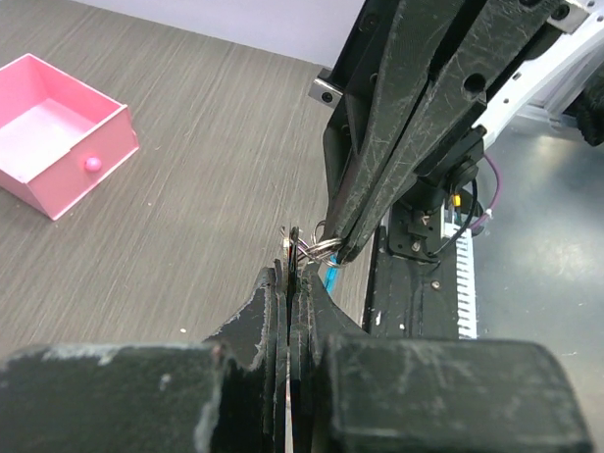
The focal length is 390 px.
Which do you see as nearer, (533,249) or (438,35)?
(438,35)

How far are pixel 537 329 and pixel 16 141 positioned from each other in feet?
2.32

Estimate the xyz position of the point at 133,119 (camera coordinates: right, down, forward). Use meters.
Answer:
(-0.244, -0.156, 0.556)

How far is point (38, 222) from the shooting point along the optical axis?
44.9cm

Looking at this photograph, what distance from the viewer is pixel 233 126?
0.58 m

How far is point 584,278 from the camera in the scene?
51.4 centimetres

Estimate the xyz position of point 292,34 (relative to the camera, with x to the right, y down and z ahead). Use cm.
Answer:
(-1.7, -34.2, 68.6)

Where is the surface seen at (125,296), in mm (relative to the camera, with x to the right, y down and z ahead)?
(-194, 77, 417)

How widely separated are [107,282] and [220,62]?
41.9 centimetres

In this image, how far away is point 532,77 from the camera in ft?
1.28

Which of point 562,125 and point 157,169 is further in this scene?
point 562,125

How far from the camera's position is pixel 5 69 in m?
0.47

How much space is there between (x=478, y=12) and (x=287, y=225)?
0.38m

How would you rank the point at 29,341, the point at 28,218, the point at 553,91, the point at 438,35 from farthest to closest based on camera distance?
the point at 553,91
the point at 28,218
the point at 29,341
the point at 438,35

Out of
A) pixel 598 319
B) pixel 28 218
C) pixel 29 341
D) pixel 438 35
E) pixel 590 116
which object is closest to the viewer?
pixel 438 35

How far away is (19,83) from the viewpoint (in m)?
0.50

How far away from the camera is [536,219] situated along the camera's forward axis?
0.56 metres

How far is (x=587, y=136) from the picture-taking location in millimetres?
624

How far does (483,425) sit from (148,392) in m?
0.03

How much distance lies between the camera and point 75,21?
65.7 centimetres

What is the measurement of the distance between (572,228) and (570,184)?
0.297 feet

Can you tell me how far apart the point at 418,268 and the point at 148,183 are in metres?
0.36

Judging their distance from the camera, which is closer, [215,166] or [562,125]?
[215,166]
